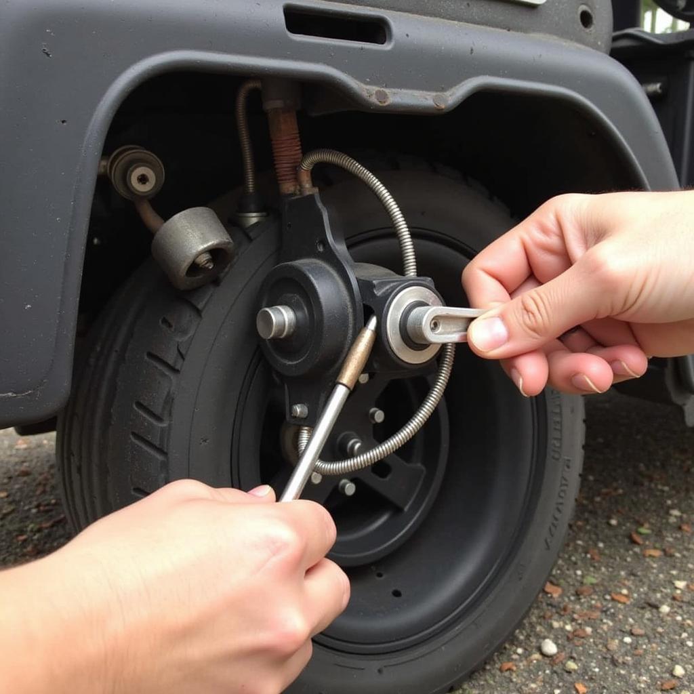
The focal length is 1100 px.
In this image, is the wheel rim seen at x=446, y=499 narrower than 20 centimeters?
No
